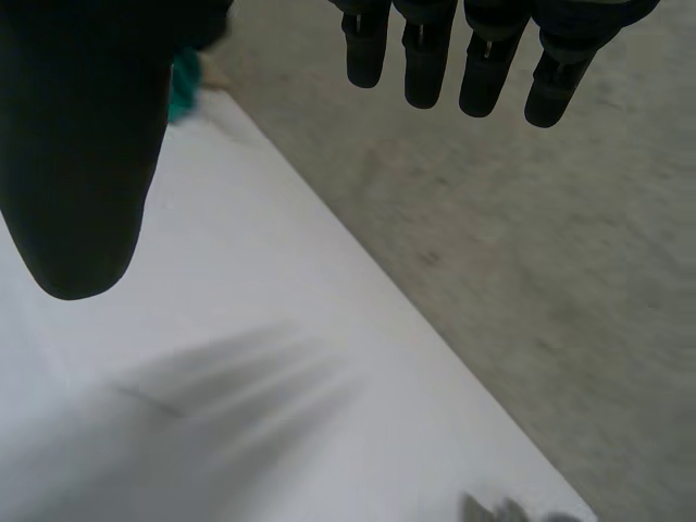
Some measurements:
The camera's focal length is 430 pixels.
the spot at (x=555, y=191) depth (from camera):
60.0 cm
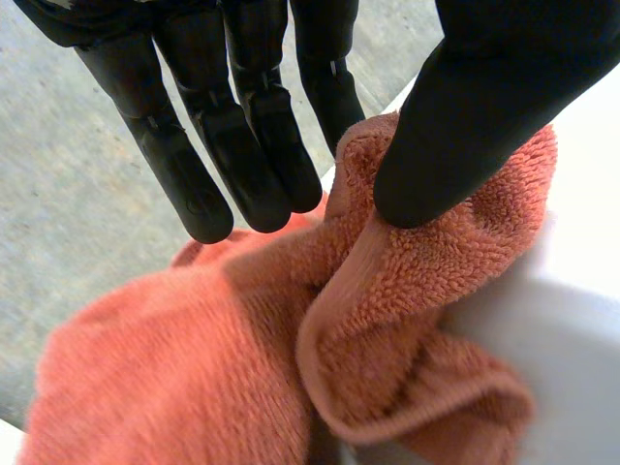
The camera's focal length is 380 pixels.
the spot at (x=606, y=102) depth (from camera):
16.1 cm
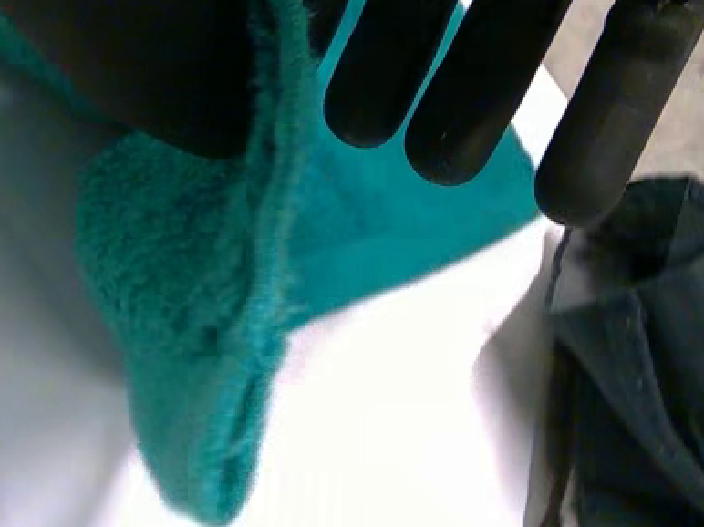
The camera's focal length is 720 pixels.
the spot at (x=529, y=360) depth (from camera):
30.4 cm
